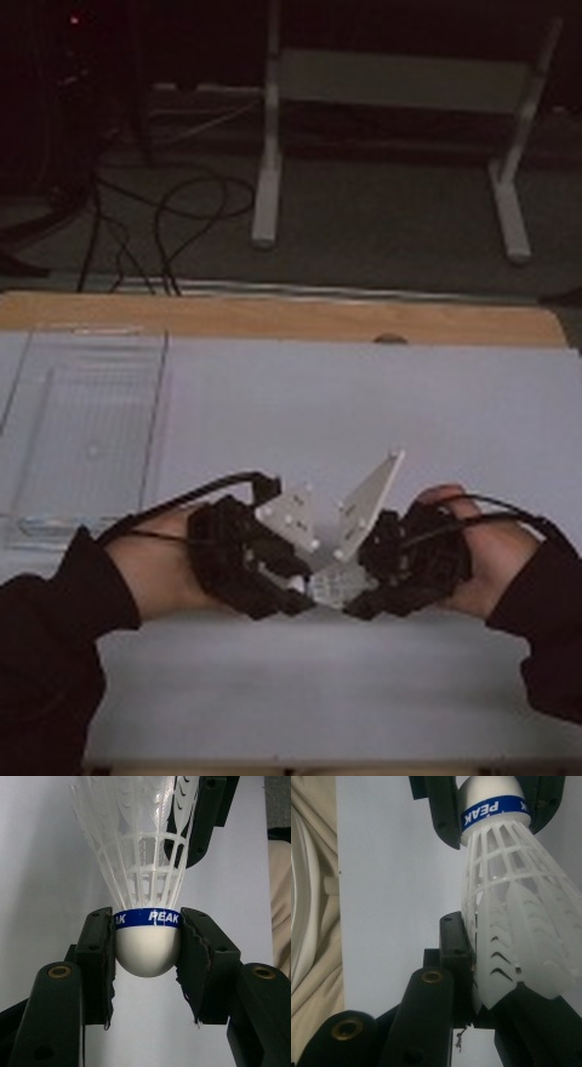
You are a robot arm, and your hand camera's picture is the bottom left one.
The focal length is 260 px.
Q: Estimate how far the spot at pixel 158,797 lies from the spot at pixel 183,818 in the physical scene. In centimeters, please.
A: 1.0 cm.
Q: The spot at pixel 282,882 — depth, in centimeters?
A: 30.1 cm.
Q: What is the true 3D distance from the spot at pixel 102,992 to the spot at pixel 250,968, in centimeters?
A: 4.3 cm.
